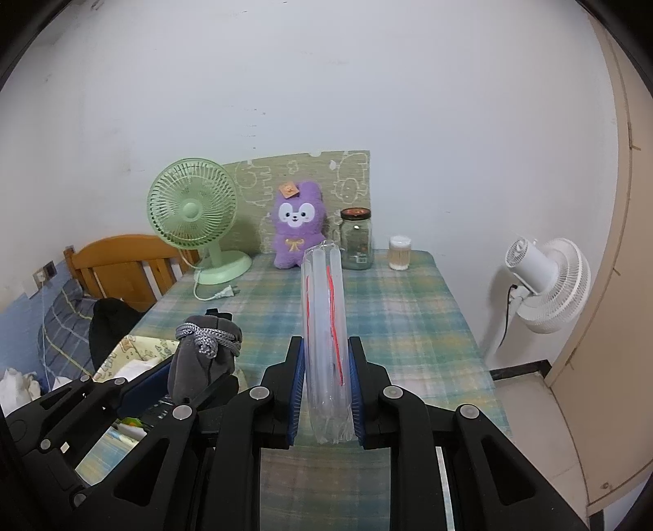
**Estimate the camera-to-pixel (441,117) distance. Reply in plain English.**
501 millimetres.

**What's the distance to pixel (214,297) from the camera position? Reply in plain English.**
Its depth is about 543 millimetres.

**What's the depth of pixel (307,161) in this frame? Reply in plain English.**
604 millimetres from the camera.

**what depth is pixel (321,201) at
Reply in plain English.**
About 622 millimetres from the camera.

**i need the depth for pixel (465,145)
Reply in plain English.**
Around 528 millimetres.

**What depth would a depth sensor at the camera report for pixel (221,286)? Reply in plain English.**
Pixel (221,286) sits about 600 millimetres away.

